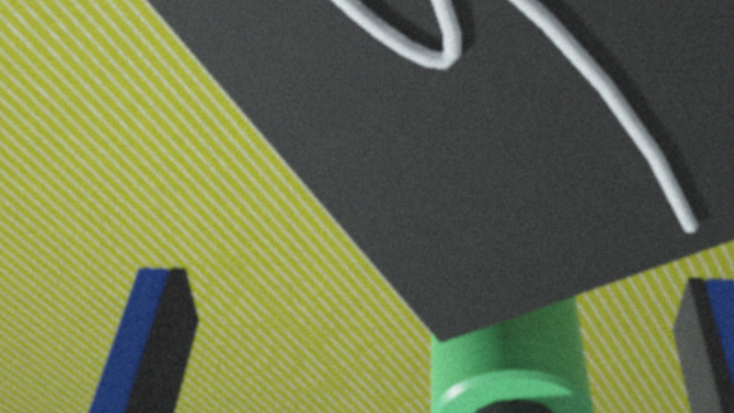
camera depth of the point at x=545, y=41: 0.350 m.
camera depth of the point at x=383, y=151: 0.393 m.
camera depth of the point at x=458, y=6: 0.342 m.
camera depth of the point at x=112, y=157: 1.455 m.
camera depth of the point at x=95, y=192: 1.509 m.
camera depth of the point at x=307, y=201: 1.497 m.
